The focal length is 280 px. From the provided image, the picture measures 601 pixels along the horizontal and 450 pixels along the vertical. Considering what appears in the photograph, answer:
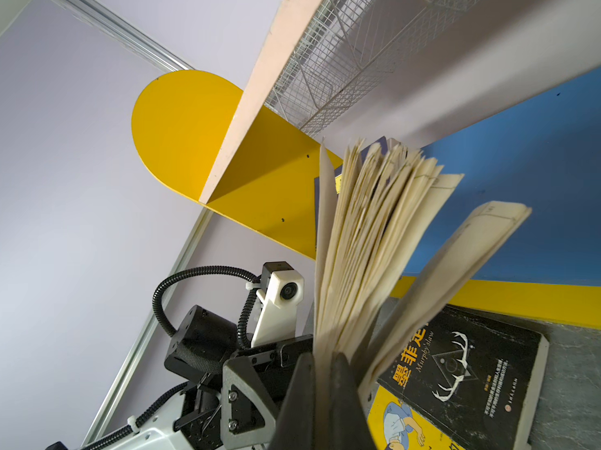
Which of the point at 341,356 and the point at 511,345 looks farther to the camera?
the point at 511,345

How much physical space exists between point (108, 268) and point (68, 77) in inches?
17.45

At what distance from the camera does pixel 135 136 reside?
400 mm

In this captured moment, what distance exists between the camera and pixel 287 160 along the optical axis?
50.3 centimetres

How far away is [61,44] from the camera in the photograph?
2.276 feet

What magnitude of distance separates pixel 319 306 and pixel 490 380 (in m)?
0.353

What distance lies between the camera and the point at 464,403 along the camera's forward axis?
1.114 ft

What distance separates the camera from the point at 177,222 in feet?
2.487

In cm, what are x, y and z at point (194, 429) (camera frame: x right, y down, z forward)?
(-12.4, 22.7, 34.6)

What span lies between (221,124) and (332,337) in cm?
43.2

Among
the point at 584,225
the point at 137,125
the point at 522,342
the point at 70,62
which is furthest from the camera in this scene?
the point at 70,62

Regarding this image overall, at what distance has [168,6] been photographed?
0.616 m

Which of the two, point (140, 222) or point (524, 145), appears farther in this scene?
point (140, 222)

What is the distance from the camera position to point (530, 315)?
0.327 metres

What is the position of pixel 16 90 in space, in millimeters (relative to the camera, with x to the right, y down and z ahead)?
(-634, -284, 655)

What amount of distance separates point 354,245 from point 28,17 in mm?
989

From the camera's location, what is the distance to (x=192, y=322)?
0.334 m

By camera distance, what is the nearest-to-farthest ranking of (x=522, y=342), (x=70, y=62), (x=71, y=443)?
(x=522, y=342) → (x=71, y=443) → (x=70, y=62)

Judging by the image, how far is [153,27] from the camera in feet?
2.276

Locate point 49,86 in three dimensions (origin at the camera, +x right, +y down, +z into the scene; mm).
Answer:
(-586, -307, 678)

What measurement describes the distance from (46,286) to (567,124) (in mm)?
931

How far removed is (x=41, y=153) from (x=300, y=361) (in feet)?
2.752

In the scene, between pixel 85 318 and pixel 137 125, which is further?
pixel 85 318
